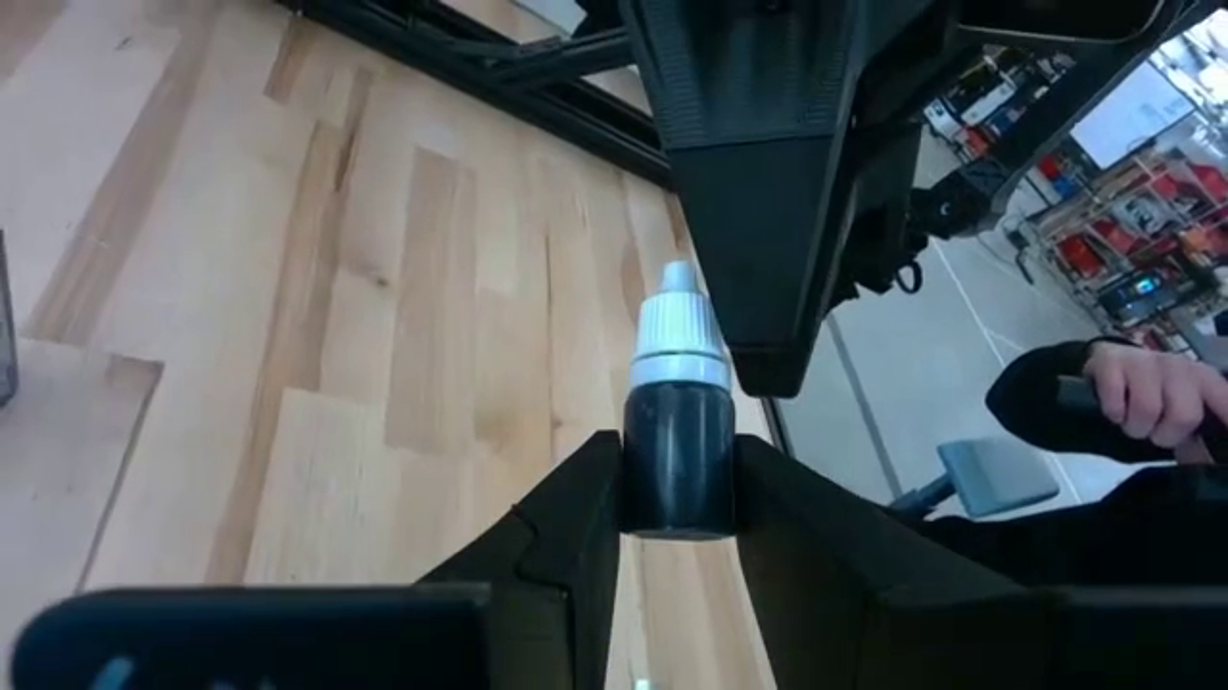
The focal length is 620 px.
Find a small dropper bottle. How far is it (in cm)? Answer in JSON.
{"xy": [676, 426], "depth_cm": 9.8}
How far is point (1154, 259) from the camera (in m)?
3.779
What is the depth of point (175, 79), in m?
0.319
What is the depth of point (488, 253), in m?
0.387
